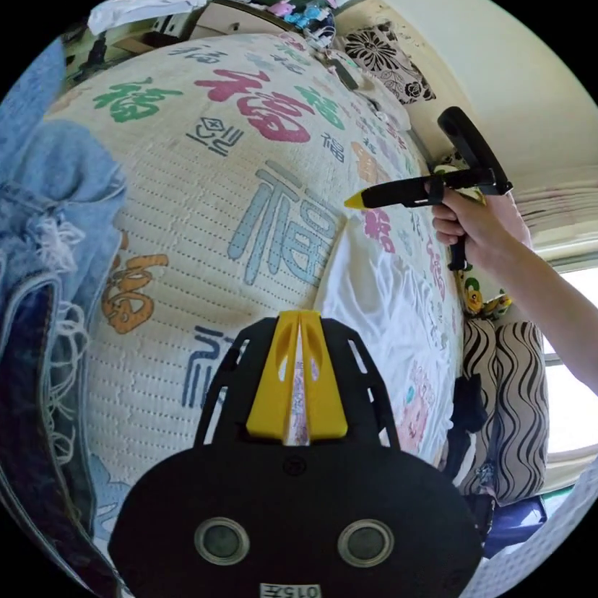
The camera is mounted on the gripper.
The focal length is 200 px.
Please compute the straight-line distance between the bed located at 190,192 and the spot at 262,127. Use metres. Reply in plain English. -> Approximately 0.167 meters.
From the camera, how far is the bed located at 190,192? Use metres. Reply in plain English. -> It's about 0.154 meters away.
Say the depth of the spot at 262,127. Use metres. Reply in plain English. -> I'd say 0.223 meters.
the spot at 445,156 vs the spot at 401,149, which is further away
Reply in plain English. -> The more distant is the spot at 445,156.
Length of the straight line joining the spot at 142,181 and the spot at 445,156? Use metres. Reply in plain English. -> Around 1.907 meters, point to point.
Report the depth value at the spot at 382,180. Use metres. Reply in plain English. -> 0.439 meters.
